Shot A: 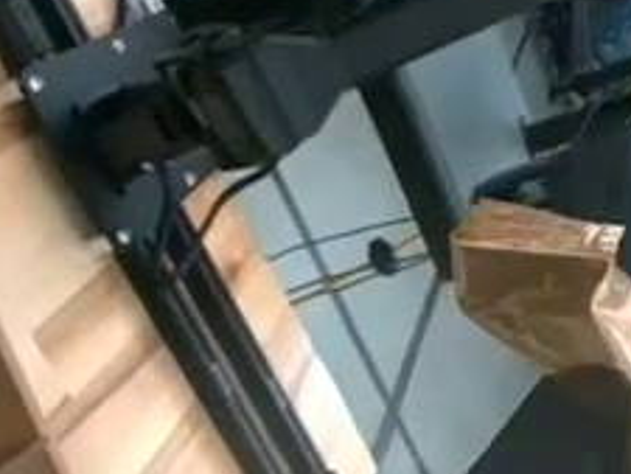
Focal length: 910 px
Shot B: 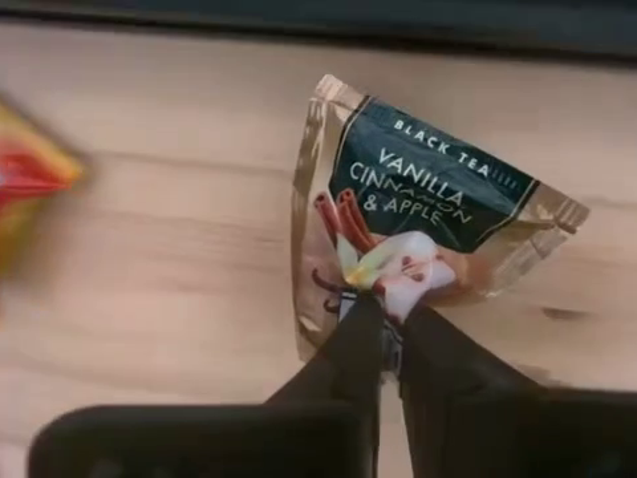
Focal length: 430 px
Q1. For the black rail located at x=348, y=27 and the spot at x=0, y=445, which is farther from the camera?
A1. The spot at x=0, y=445.

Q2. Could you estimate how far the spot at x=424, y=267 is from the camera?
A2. 10.7 cm.

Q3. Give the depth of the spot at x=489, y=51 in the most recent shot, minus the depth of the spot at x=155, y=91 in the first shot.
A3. -49.8 cm.

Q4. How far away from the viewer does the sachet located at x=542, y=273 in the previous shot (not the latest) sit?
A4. 8.7 cm.

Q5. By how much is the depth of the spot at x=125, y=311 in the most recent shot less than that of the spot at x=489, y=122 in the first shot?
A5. 100.5 cm.

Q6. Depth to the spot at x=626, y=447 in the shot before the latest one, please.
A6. 8.1 cm.

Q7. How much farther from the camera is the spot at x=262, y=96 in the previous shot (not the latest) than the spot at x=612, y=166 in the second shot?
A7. 45.7 cm.

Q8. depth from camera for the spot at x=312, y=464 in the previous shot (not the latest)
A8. 76.8 cm.

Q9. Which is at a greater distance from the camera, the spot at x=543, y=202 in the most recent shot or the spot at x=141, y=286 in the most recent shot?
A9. The spot at x=141, y=286 in the most recent shot.

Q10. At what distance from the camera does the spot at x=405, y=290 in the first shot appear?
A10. 370.5 cm.

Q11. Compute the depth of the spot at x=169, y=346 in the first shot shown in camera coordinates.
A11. 67.5 cm.

